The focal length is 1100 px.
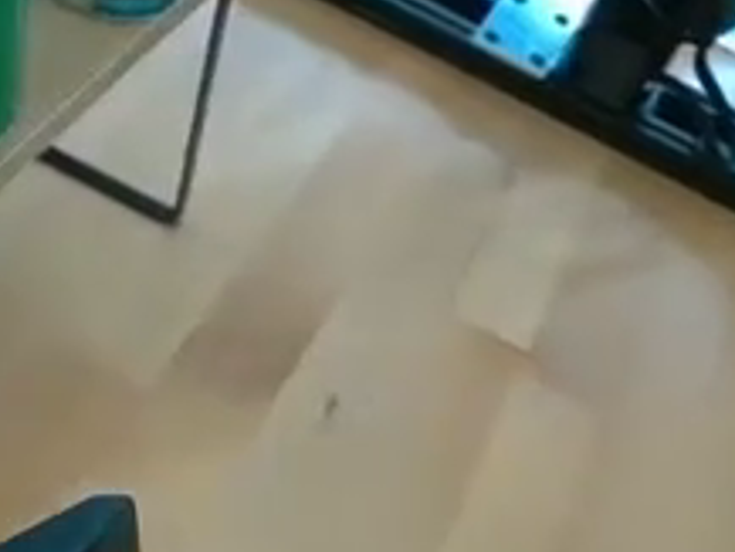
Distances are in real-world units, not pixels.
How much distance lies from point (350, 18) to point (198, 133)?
21.2cm

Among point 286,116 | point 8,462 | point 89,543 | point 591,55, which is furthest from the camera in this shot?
point 591,55

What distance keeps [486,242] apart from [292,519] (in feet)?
0.677

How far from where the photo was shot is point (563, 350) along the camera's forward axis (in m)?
0.549

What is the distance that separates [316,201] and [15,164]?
0.246m

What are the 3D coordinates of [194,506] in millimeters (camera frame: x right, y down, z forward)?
(-68, 92, 434)

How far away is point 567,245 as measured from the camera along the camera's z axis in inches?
23.67

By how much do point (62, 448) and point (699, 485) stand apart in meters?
0.292

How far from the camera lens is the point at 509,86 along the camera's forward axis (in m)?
0.674

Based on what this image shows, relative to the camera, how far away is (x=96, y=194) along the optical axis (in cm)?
52.9

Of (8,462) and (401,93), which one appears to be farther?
(401,93)

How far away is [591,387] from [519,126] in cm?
19.0

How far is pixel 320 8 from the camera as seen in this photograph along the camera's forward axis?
2.236 ft

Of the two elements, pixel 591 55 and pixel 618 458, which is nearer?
pixel 618 458

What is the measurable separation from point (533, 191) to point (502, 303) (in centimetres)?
9.2

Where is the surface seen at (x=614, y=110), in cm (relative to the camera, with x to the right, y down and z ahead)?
(15.0, -9.9, 66.6)

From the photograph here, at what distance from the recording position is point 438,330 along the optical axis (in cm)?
53.4

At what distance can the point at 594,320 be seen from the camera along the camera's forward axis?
569 mm

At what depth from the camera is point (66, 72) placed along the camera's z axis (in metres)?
0.358

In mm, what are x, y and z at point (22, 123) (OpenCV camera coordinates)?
(-104, -45, 336)

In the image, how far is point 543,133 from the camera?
0.663 m

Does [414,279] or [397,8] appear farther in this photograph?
[397,8]

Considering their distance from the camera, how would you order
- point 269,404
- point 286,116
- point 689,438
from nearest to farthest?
point 269,404
point 689,438
point 286,116
